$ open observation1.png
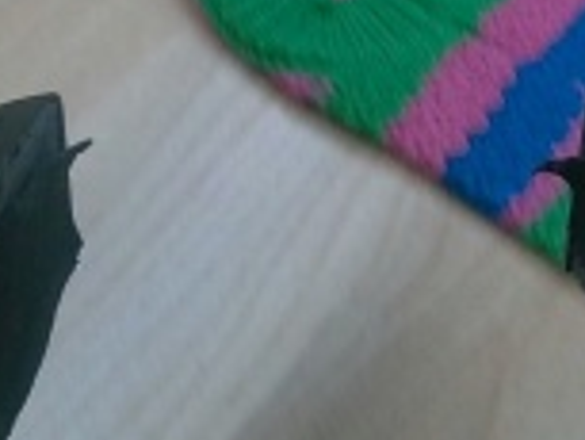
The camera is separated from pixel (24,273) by 0.088 m.
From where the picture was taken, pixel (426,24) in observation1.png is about 0.175 m away.
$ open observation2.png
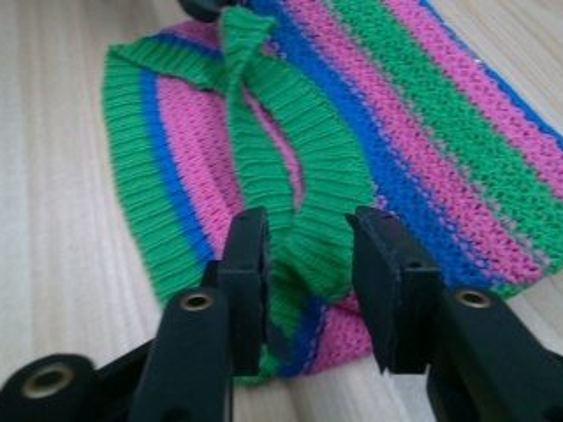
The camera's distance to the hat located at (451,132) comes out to 0.125 m.
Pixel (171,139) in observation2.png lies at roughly 0.155 m from the camera.
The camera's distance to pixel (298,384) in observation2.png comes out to 0.117 m.
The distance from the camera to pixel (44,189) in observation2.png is 0.144 m.
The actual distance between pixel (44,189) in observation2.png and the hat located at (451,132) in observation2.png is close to 0.147 m.
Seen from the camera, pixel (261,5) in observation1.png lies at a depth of 0.177 m.
